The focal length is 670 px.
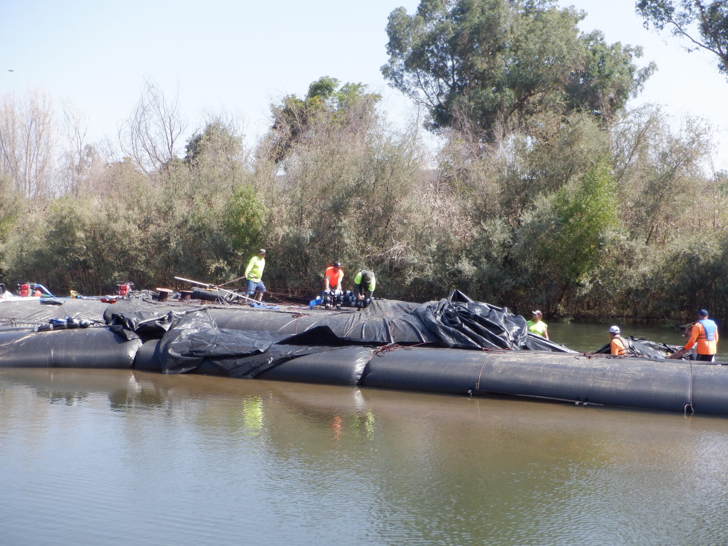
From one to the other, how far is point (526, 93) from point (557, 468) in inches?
1100

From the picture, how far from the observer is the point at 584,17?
32.9 m

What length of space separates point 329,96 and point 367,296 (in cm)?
2593

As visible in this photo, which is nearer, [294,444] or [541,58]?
[294,444]

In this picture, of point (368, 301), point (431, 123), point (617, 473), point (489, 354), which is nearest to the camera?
point (617, 473)

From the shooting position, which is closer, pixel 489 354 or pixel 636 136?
pixel 489 354

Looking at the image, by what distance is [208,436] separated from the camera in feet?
26.3

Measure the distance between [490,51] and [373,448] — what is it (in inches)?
1142

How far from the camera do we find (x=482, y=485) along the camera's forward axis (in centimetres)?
633

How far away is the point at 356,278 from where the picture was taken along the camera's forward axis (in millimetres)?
14590

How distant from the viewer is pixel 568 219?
71.9ft

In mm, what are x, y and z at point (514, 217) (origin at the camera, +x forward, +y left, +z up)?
(24234, -5475, 2030)

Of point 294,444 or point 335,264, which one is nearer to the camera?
point 294,444

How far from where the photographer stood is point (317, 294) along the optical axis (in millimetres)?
23836

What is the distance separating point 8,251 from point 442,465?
31960 mm

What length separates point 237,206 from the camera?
1035 inches

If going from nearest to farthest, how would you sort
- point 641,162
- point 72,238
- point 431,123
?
point 641,162 < point 72,238 < point 431,123

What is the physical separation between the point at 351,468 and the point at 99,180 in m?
39.6

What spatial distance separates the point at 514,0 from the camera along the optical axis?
3296cm

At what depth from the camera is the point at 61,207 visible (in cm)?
3020

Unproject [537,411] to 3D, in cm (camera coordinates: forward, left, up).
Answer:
(949, -248, -198)

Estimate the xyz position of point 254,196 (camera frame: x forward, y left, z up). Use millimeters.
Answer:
(26337, 4321, 3020)

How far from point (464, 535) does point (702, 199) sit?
21.2 metres
